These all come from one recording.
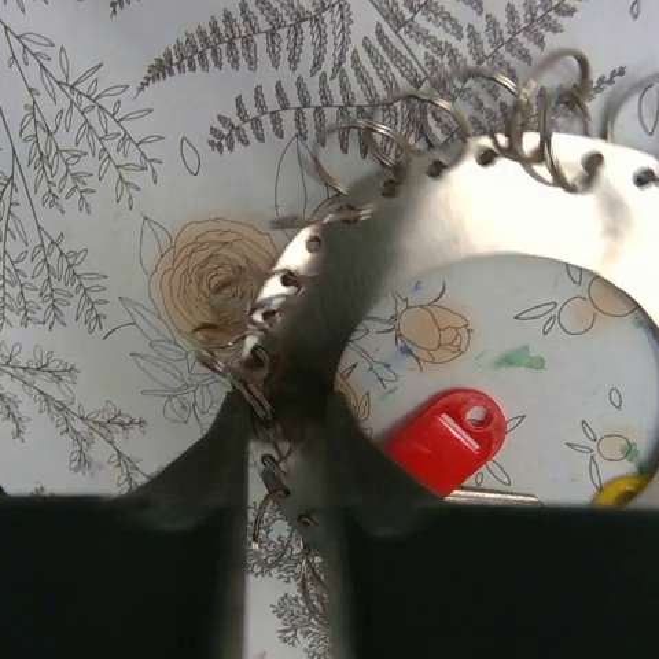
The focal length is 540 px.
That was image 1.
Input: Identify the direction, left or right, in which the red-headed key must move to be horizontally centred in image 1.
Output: left
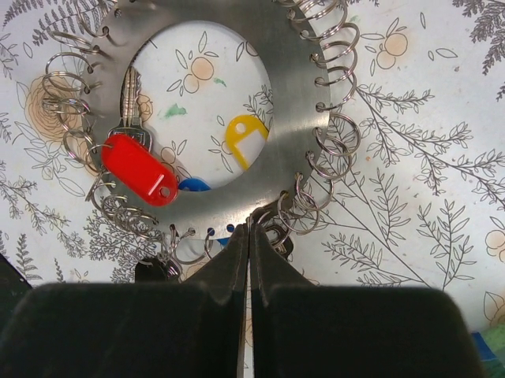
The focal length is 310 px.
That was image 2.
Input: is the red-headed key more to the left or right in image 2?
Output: left
